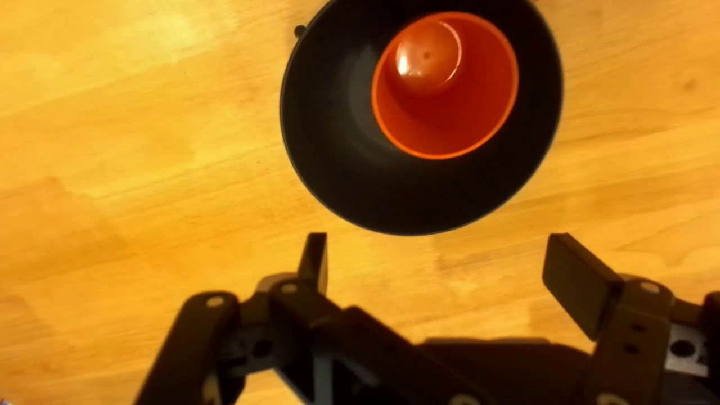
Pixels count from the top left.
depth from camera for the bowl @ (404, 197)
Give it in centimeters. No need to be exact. Approximately 33 cm
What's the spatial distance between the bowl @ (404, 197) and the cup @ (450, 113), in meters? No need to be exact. Approximately 0.08 m
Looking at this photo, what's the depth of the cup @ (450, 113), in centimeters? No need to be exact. Approximately 29 cm
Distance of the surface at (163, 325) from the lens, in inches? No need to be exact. Approximately 18 in
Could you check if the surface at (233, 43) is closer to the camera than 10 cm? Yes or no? No
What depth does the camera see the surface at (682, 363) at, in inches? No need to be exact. Approximately 5 in
